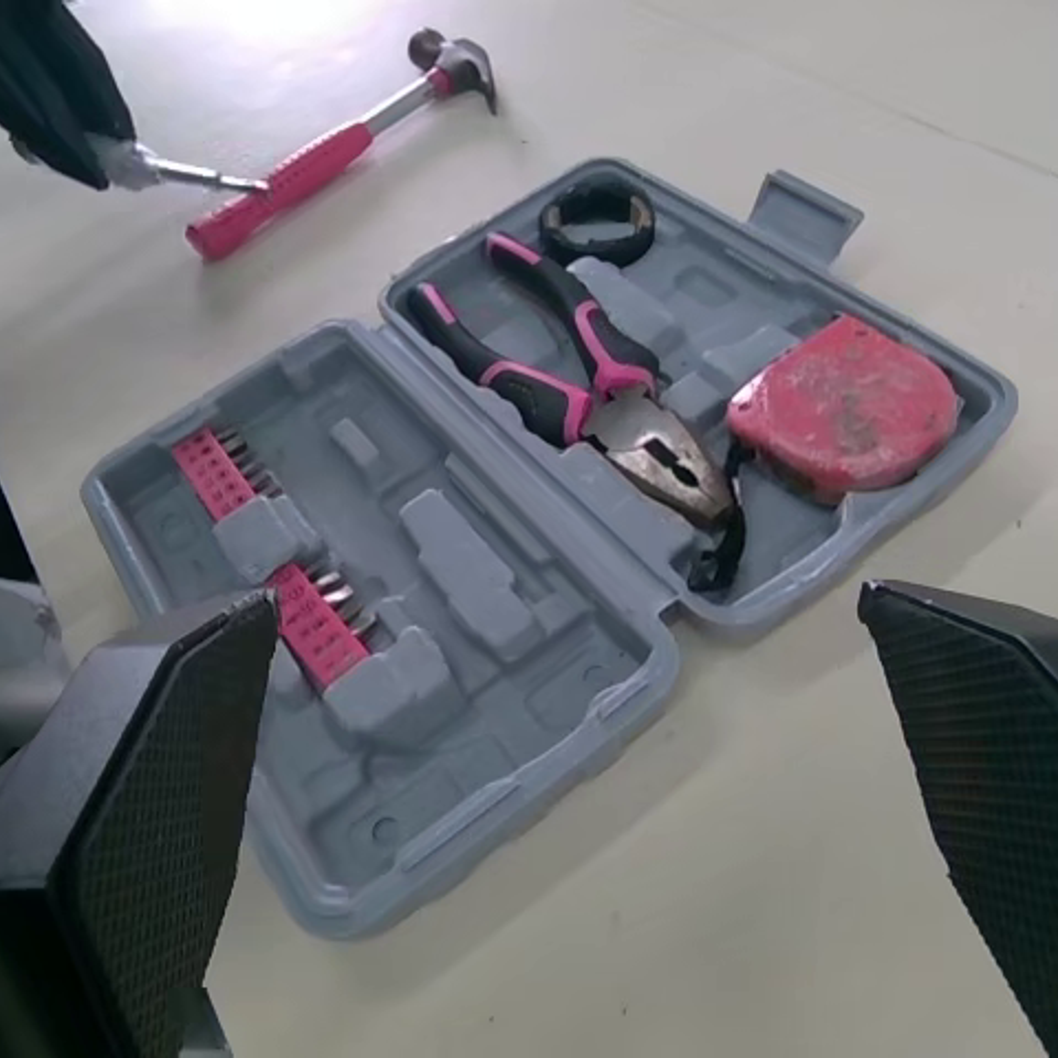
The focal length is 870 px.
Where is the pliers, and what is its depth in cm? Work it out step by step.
Location: (620, 417)
Edge pixels: (542, 437), (634, 342)
Span in the image = √((634 - 542)² + (437 - 342)²) = 132 px
True span ≈ 4.6 cm
Depth = focal length · true span / span in the image = 870 · 4.6 / 132 = 30.3 cm
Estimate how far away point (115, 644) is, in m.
0.078
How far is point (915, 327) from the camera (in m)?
0.269
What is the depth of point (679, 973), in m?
0.205
